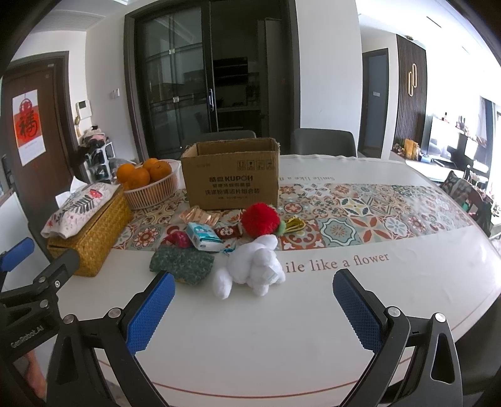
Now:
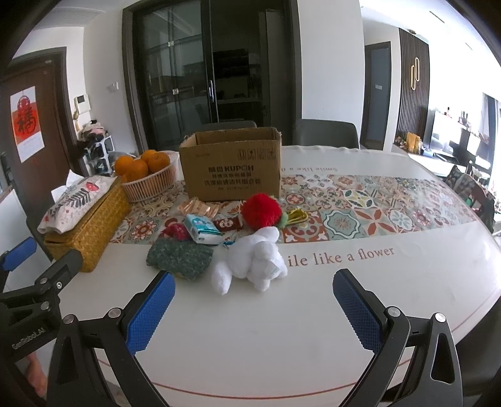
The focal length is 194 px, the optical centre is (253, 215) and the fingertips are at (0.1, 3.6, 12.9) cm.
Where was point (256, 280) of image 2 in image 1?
[255, 285]
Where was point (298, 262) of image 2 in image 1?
[295, 269]
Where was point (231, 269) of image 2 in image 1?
[231, 275]
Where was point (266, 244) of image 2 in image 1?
[264, 251]
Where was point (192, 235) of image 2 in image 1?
[194, 243]
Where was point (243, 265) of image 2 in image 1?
[242, 271]
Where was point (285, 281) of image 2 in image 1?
[283, 286]
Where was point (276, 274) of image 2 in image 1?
[275, 279]
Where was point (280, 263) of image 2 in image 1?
[278, 269]
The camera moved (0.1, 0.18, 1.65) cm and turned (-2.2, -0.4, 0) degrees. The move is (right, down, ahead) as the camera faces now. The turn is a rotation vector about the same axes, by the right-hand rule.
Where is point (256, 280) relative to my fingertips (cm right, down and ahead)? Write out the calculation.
In image 1: (255, 285)
Lens distortion: small
Without the rotation = (255, 285) rotated by (2.2, 0.4, 0) degrees = (256, 277)
Parallax in y = 277 - 280 = -3 px, too small to triangulate
Estimated depth: about 27.3 cm
Right of the camera: about 0.4 cm
Down from the camera: about 9.5 cm
Offset = (right, down, depth) - fingertips = (0.4, 9.5, 27.3) - (0.1, 3.6, 12.9) = (0.3, 5.9, 14.4) cm
If I closed now, would that point be between the fingertips? no
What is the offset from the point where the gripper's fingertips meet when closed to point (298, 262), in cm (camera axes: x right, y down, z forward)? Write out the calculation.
In image 1: (295, 269)
Lens distortion: small
Without the rotation = (295, 269) rotated by (2.2, 0.4, 0) degrees = (296, 261)
Parallax in x = 296 - 298 = -2 px, too small to triangulate
Estimated depth: about 32.1 cm
Right of the camera: about 7.8 cm
Down from the camera: about 8.1 cm
Offset = (right, down, depth) - fingertips = (7.8, 8.1, 32.1) - (0.1, 3.6, 12.9) = (7.7, 4.5, 19.2) cm
If I closed now, would that point be between the fingertips? no
